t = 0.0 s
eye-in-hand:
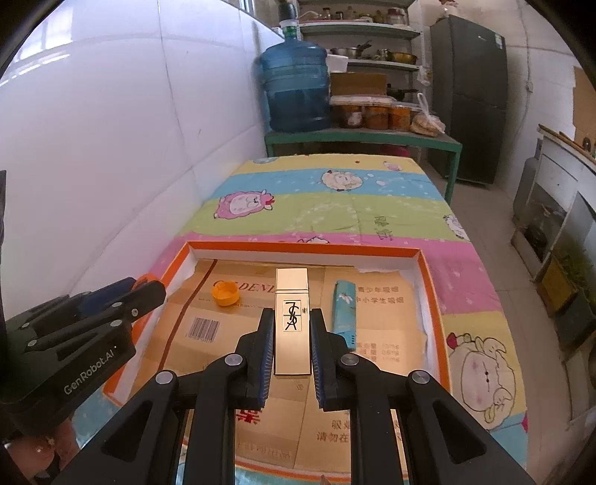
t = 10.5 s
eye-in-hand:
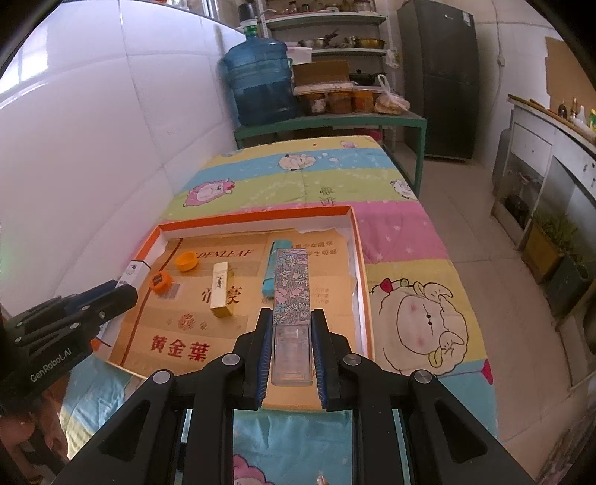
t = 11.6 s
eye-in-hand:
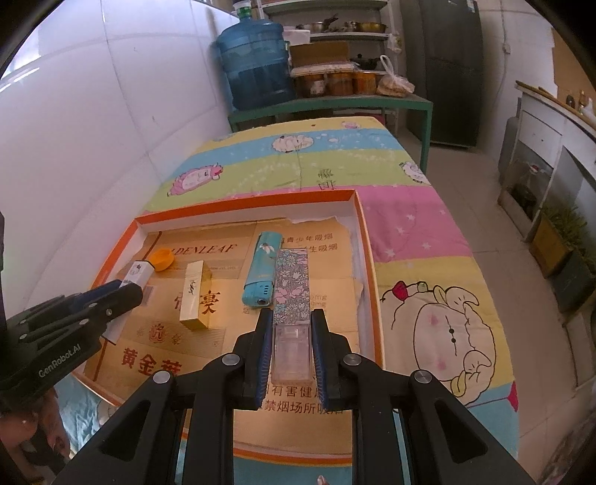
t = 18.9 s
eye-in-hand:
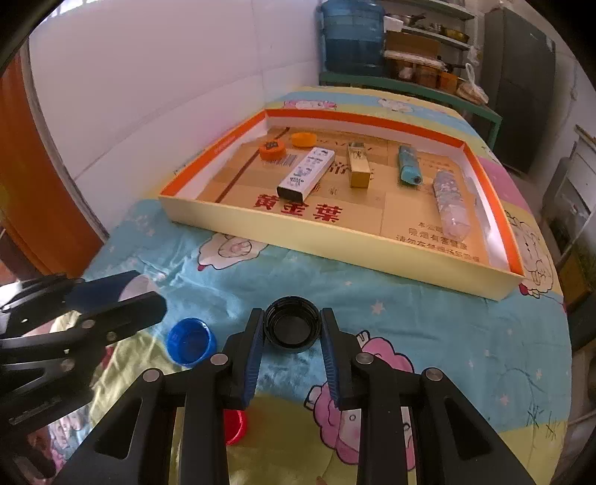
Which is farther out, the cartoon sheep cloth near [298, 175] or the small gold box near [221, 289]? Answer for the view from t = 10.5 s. cartoon sheep cloth
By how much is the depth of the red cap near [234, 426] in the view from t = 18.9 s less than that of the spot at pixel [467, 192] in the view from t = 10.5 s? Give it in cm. 112.4
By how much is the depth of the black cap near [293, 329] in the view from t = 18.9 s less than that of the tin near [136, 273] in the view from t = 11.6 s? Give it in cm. 4.0
